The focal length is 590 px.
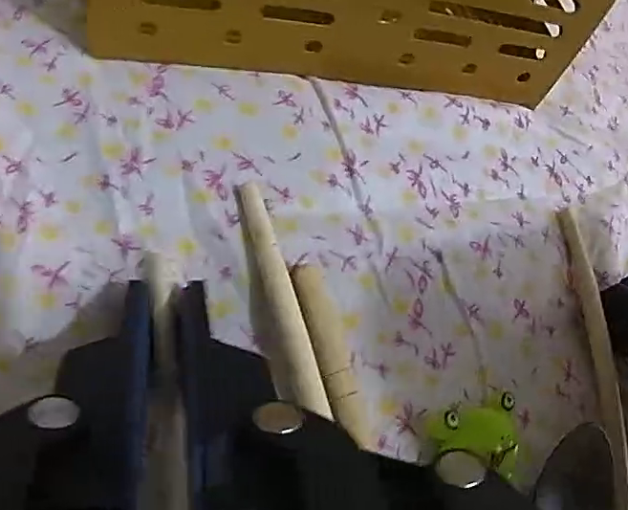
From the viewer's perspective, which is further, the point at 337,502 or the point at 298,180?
the point at 298,180

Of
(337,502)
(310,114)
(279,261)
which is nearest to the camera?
(337,502)

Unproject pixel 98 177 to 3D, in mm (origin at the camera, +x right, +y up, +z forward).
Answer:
(-50, 18, 131)

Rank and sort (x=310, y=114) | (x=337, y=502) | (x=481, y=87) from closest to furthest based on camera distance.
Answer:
(x=337, y=502) < (x=310, y=114) < (x=481, y=87)

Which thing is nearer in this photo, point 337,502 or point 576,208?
point 337,502

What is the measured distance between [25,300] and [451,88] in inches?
5.43

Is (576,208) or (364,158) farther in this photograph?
(576,208)

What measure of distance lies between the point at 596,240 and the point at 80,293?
0.510 feet

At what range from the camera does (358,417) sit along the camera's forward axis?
12.7 centimetres

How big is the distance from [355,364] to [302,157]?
5.5 cm

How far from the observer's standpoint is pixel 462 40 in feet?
0.54

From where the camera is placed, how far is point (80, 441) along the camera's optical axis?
7.6 cm

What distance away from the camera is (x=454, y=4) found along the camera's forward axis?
152 mm

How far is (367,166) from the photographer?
15.8 cm

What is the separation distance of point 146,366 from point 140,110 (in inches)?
2.94

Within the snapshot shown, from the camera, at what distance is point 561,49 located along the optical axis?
171mm

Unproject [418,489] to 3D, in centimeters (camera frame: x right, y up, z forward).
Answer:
(1.7, -3.4, 8.2)

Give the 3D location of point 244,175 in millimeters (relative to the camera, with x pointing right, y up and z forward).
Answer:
(-17, 20, 144)

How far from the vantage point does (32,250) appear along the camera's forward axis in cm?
11.9

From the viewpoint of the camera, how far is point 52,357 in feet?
0.37

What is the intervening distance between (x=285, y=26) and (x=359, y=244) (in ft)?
0.20

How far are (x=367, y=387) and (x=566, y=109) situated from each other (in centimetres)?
13.3

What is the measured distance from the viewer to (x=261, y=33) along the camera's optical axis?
148 mm
